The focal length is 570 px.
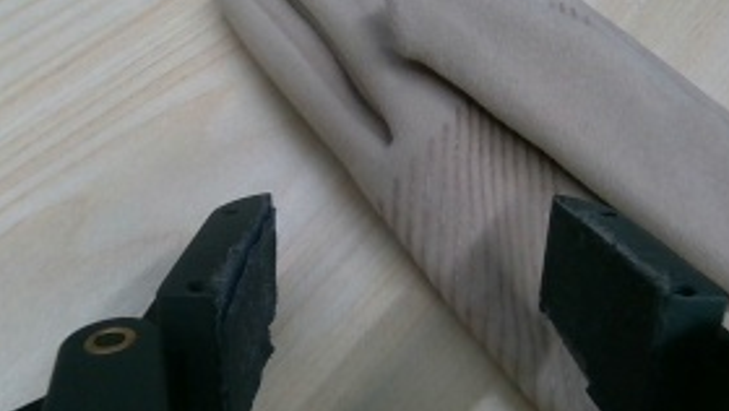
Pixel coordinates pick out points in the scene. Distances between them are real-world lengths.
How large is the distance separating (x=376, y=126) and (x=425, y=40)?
0.028 metres

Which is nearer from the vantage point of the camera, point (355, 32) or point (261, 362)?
point (261, 362)

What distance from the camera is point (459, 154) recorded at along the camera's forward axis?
10.2 cm

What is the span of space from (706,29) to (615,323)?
0.414 ft

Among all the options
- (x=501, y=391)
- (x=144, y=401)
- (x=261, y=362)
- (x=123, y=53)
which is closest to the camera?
(x=144, y=401)

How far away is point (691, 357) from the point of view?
6.9 centimetres

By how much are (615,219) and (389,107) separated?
2.07 inches

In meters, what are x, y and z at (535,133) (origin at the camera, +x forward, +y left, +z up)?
(0.101, -0.030, 0.013)

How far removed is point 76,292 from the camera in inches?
4.42

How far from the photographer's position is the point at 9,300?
110mm

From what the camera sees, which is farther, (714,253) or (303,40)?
(303,40)

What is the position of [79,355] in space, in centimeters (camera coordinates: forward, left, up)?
(6.0, 3.0, -1.6)

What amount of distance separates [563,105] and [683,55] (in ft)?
0.267

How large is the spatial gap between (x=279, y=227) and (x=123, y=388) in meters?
0.068

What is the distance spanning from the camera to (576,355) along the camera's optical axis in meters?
0.087

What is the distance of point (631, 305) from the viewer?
0.074m

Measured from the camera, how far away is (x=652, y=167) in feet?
0.330

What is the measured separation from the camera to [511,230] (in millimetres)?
101

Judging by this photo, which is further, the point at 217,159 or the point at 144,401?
the point at 217,159

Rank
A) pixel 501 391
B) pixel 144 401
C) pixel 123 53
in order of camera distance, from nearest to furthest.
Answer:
pixel 144 401, pixel 501 391, pixel 123 53

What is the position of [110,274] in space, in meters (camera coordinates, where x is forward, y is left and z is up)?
(0.114, 0.052, -0.014)

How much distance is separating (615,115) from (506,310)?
0.041 m

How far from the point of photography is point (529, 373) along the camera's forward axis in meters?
0.111
